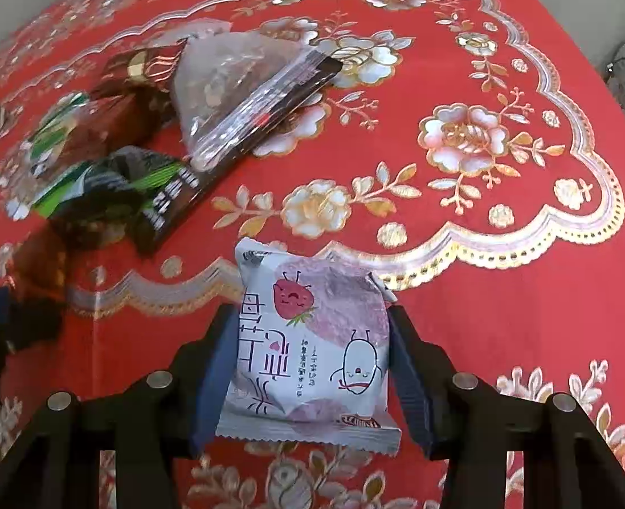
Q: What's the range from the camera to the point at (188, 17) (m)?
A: 0.244 m
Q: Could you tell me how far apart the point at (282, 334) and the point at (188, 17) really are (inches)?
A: 11.3 in
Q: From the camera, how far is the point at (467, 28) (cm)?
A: 18.5 cm
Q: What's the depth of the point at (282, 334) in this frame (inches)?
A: 4.3 in
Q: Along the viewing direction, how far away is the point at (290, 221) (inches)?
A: 6.2 in
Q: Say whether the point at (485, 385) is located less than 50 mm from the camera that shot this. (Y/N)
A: N
